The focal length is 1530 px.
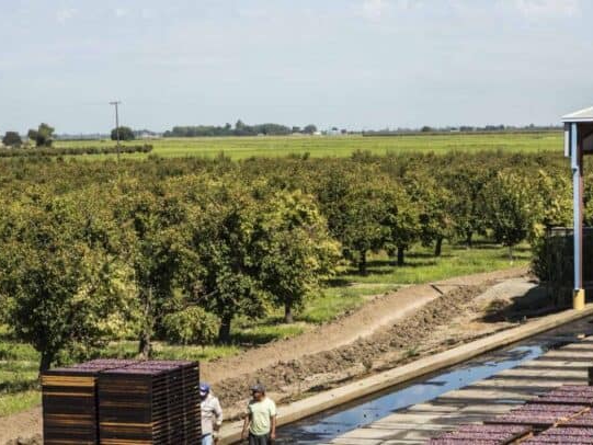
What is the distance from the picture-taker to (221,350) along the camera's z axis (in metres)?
37.1

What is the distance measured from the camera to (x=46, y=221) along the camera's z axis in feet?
127

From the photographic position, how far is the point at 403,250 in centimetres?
6667

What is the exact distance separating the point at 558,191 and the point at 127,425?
50457 mm

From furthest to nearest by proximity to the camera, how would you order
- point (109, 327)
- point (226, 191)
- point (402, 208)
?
point (402, 208), point (226, 191), point (109, 327)

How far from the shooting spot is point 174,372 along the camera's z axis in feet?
68.1

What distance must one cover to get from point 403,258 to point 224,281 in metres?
27.4

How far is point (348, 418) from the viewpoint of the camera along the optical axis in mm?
26096

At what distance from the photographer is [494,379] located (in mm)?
28678

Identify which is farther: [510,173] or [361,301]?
[510,173]

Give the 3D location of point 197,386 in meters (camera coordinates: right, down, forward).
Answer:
(-1.37, 2.27, 21.31)

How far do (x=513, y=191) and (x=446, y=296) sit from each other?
17.3m

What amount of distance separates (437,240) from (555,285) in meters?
24.3

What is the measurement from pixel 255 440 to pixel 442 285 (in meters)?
31.2

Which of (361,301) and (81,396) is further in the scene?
(361,301)

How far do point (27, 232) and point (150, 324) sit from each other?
4.66 m

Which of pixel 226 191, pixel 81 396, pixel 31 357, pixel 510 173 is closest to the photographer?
pixel 81 396

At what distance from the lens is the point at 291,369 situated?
1261 inches

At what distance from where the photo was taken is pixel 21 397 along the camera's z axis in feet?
98.4

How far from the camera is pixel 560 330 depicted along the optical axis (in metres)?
36.1

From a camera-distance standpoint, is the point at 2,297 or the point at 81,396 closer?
the point at 81,396

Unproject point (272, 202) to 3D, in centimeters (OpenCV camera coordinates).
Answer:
(-66, -55, 4194)

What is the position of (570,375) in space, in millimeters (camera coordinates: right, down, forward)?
(5188, 2897, 28802)
